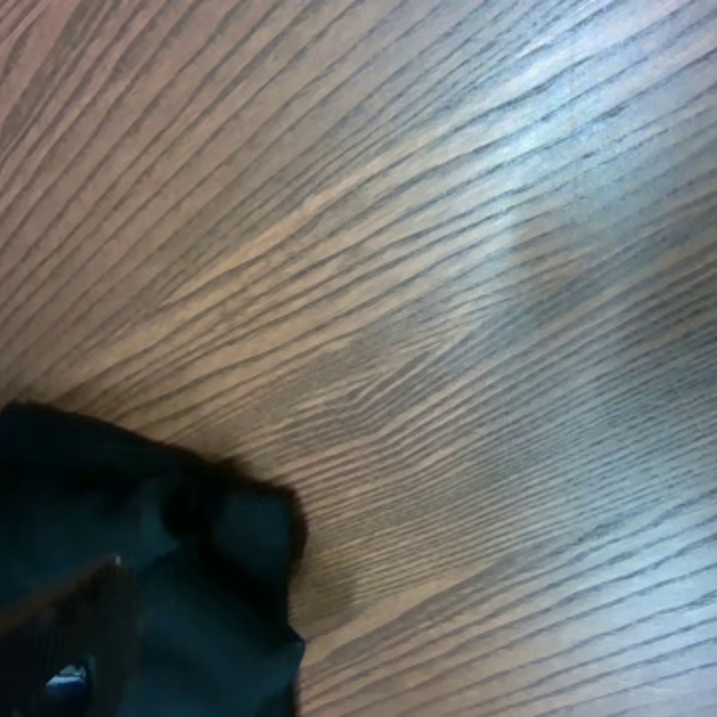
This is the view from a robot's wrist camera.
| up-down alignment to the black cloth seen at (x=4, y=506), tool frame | down 11.3 cm |
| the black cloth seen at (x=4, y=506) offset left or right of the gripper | left 20.0 cm |
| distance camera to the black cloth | 29.3 cm |
